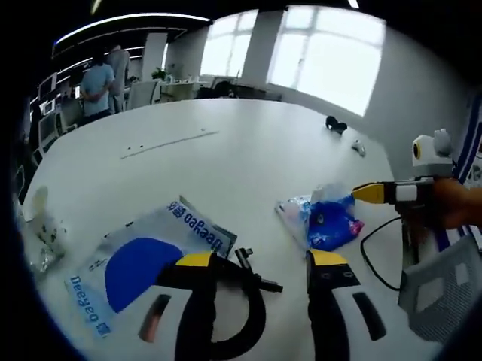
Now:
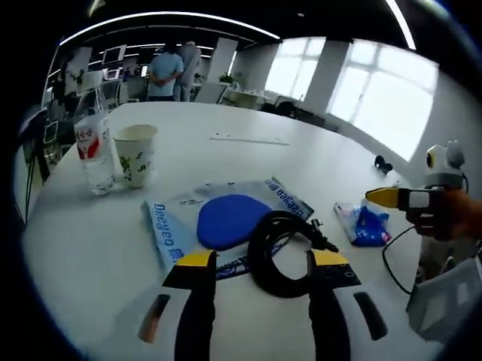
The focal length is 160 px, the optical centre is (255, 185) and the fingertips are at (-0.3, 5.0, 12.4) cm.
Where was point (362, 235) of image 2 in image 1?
[320, 239]
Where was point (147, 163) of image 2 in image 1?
[54, 231]
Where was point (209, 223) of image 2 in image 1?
[116, 285]
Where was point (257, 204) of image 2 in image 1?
[162, 246]
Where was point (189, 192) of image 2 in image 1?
[93, 252]
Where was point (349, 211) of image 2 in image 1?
[297, 212]
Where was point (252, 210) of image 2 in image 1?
[156, 256]
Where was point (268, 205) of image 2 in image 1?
[175, 244]
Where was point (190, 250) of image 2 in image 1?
[112, 319]
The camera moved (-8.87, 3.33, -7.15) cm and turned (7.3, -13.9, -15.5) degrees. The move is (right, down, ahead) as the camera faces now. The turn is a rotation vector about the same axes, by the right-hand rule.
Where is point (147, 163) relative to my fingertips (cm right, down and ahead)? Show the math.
In image 1: (54, 231)
Lens distortion: too large to triangulate
Estimated depth ≈ 18.7 cm
Right of the camera ≈ -15.5 cm
Down from the camera ≈ -3.1 cm
Offset = (right, down, depth) - fingertips = (-15.5, -3.1, 18.7) - (-0.3, 5.0, 12.4) = (-15.2, -8.1, 6.3) cm
Between the fingers? no
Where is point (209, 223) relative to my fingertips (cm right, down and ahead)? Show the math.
In image 1: (116, 285)
Lens distortion: too large to triangulate
Estimated depth ≈ 17.9 cm
Right of the camera ≈ -5.4 cm
Down from the camera ≈ 4.6 cm
Offset = (right, down, depth) - fingertips = (-5.4, 4.6, 17.9) - (-0.3, 5.0, 12.4) = (-5.1, -0.4, 5.5) cm
Between the fingers? no
